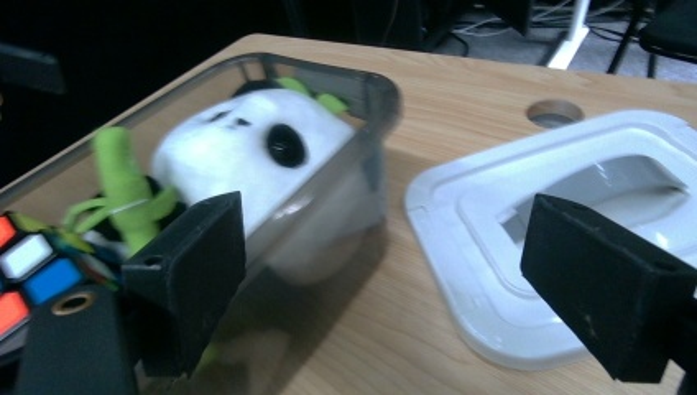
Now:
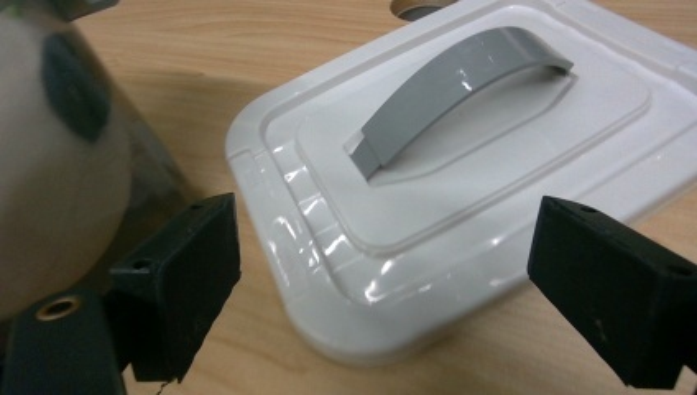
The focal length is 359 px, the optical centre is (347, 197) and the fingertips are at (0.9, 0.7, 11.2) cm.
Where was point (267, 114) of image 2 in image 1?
[434, 182]
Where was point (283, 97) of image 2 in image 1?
[447, 172]
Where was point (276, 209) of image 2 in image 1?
[446, 253]
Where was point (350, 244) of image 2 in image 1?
[503, 286]
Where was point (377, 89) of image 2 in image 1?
[522, 178]
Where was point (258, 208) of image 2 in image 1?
[432, 249]
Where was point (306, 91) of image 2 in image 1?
[465, 170]
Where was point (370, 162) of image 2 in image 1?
[519, 230]
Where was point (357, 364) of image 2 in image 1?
[507, 365]
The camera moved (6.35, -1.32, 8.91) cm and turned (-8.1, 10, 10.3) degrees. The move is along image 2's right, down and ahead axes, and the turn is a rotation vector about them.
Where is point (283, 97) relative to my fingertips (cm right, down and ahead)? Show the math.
Match in image 1: (447, 172)
Lens distortion: small
Corrected for the turn = (447, 172) rotated by (8.1, -10, -10.3) degrees = (373, 110)
Disparity in x = 373 − 283 = 90 px
Pixels from centre = 373 − 347 = 26 px
Depth = (focal length × move right − pixels from centre × move ahead) / disparity = (359 × 6.35 − 26 × 8.91) / 90 = (2279.65 − 231.66) / 90 = 2047.99 / 90 = 22.8 cm
Right of the camera = (x − centre x) × depth / focal length = (283 − 347) × 22.8 / 359 = -4.1 cm
Down from the camera = (y − centre y) × depth / focal length = (97 − 197) × 22.8 / 359 = -6.4 cm
Offset = (right, down, depth) − fingertips = (-4.1, -6.4, 22.8) − (0.9, 0.7, 11.2) = (-5.0, -7.1, 11.6) cm
If I closed now, would that point be between the fingertips? no
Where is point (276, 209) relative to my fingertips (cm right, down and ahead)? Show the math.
Match in image 1: (446, 253)
Lens distortion: small
Corrected for the turn = (446, 253) rotated by (8.1, -10, -10.3) degrees = (384, 189)
Disparity in x = 384 − 276 = 108 px
Pixels from centre = 384 − 347 = 37 px
Depth = (focal length × move right − pixels from centre × move ahead) / disparity = (359 × 6.35 − 37 × 8.91) / 108 = (2279.65 − 329.67) / 108 = 1949.98 / 108 = 18.1 cm
Right of the camera = (x − centre x) × depth / focal length = (276 − 347) × 18.1 / 359 = -3.6 cm
Down from the camera = (y − centre y) × depth / focal length = (209 − 197) × 18.1 / 359 = 0.6 cm
Offset = (right, down, depth) − fingertips = (-3.6, 0.6, 18.1) − (0.9, 0.7, 11.2) = (-4.5, -0.1, 6.9) cm
If I closed now, would that point be between the fingertips? no
